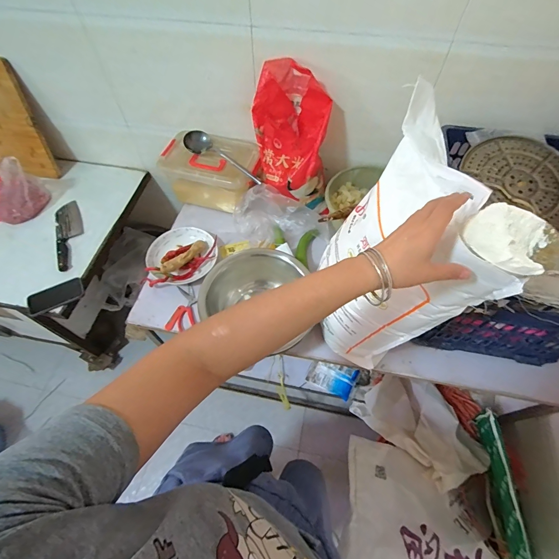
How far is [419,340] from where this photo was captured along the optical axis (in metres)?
0.786

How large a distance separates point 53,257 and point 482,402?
1.470 m

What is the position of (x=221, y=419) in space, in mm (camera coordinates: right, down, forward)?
(-259, 620, 1398)

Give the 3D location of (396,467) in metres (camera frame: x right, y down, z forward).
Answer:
(0.330, 0.531, 0.894)

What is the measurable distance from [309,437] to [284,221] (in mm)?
981

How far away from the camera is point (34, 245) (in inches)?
43.09

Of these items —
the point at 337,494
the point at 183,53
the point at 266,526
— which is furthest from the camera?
the point at 337,494

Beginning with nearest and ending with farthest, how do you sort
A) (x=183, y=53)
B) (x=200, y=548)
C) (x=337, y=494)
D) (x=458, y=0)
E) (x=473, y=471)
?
1. (x=200, y=548)
2. (x=458, y=0)
3. (x=473, y=471)
4. (x=183, y=53)
5. (x=337, y=494)

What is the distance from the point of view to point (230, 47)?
38.20 inches

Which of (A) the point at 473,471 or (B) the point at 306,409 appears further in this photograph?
(B) the point at 306,409

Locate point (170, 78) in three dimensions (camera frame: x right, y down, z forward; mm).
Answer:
(-355, -659, 1034)

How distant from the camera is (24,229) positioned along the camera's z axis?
1.113 meters

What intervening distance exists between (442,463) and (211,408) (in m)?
0.922

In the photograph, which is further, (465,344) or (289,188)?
(289,188)

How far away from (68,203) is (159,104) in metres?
0.479

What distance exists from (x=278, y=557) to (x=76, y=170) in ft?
4.576

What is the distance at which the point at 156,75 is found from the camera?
3.360 ft

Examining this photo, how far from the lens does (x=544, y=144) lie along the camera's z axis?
75.6 centimetres

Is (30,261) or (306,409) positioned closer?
(30,261)

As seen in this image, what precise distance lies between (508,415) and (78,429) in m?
1.169

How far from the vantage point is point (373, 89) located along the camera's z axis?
2.720 ft

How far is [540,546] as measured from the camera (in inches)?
30.80

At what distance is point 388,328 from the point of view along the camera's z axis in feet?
1.925
